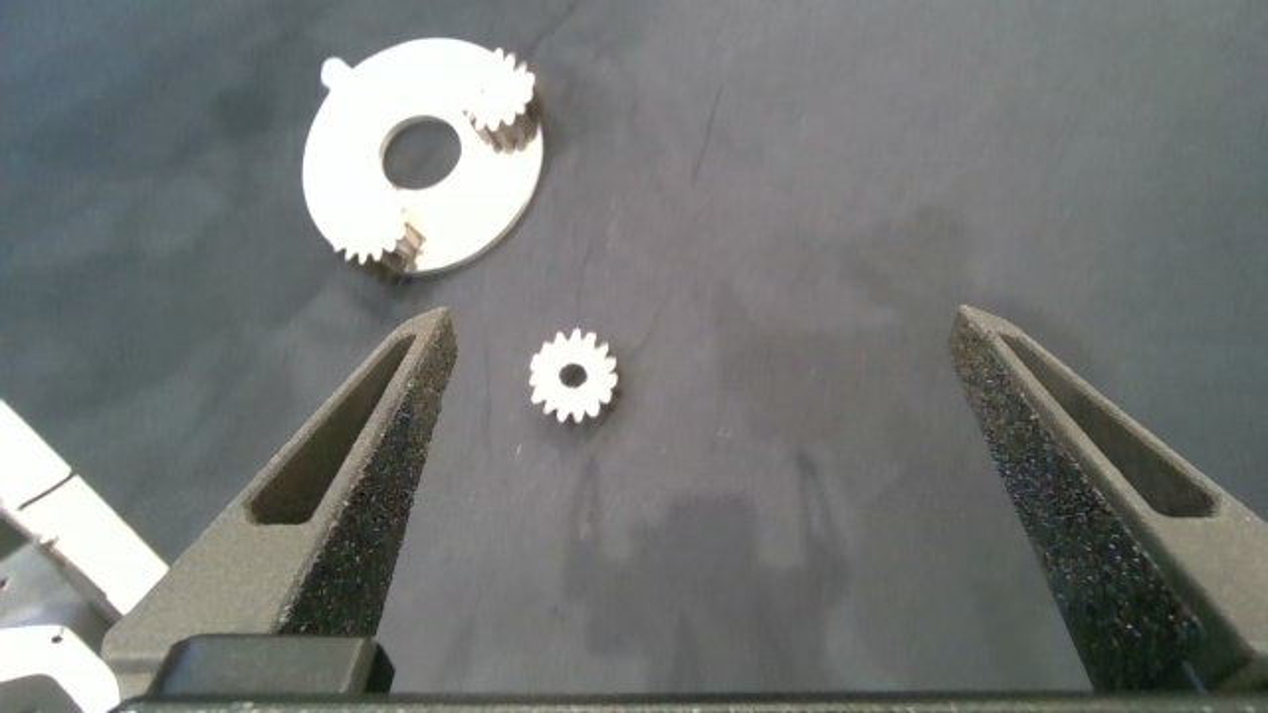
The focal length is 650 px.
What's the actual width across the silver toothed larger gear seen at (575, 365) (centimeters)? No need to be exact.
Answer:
4
